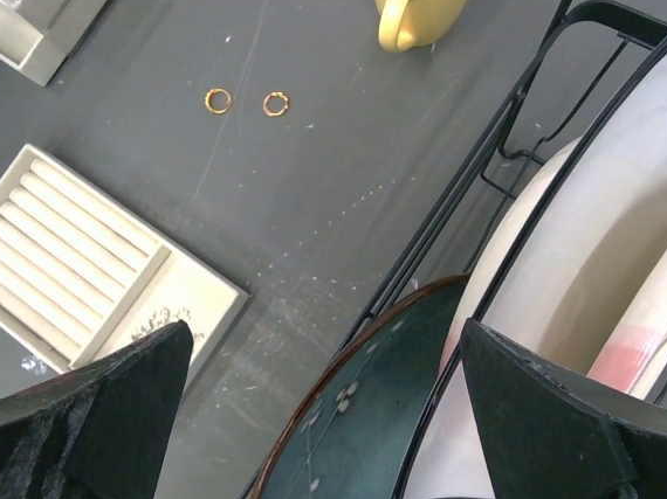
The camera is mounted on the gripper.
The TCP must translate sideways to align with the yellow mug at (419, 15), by 6.5 cm to the right.
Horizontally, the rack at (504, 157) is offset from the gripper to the right.
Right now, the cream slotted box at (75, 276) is 31.6 cm from the gripper tips.
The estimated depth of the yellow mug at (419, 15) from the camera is 33.3 cm.
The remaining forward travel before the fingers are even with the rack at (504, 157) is 22.8 cm.
